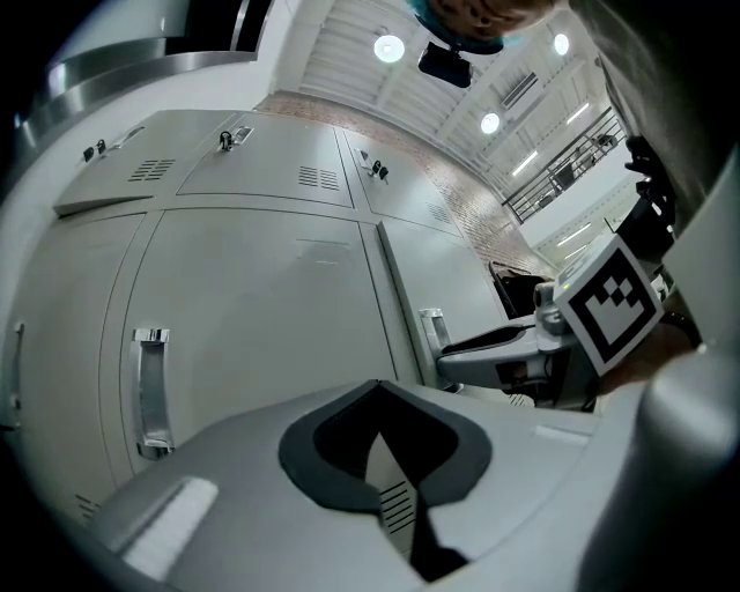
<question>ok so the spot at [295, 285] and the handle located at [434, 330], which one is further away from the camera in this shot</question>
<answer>the handle located at [434, 330]</answer>
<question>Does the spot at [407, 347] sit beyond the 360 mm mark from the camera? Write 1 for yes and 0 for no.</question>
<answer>0</answer>
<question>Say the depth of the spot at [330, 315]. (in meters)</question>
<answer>0.165 m</answer>
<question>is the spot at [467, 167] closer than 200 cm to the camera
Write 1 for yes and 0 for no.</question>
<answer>0</answer>
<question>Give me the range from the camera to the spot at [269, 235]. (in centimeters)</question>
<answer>17.3 cm</answer>
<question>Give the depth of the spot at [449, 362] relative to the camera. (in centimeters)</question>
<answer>16.0 cm</answer>
